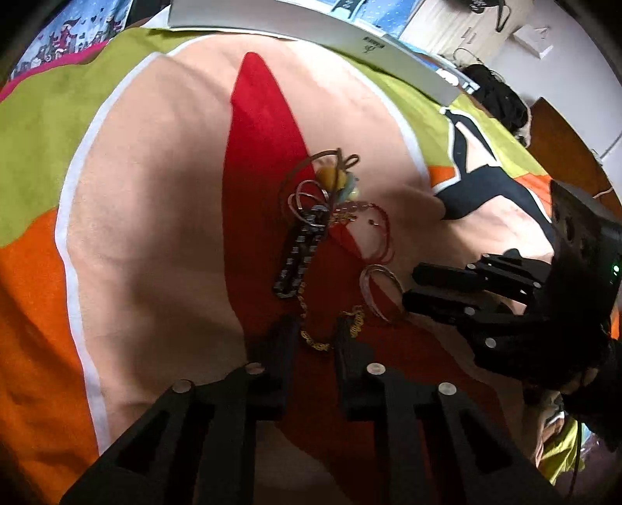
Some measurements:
Prompt: Along the viewing direction, how far away is the spot at (421, 159)? Measure in millimeters.
Response: 188

Prompt: how far apart the spot at (394, 205) and the spot at (438, 357)
Measure in millimeters.
Response: 118

Prompt: How far does the spot at (253, 207) lie from the point of view of this shot? Measure in millimeters.
Response: 117

Prompt: Given 30 mm, is the spot at (138, 413) nearer the camera than that? Answer yes or no.
Response: no

Prompt: How far does the camera sit from the spot at (394, 205)? Measure in millimeters.
Response: 177

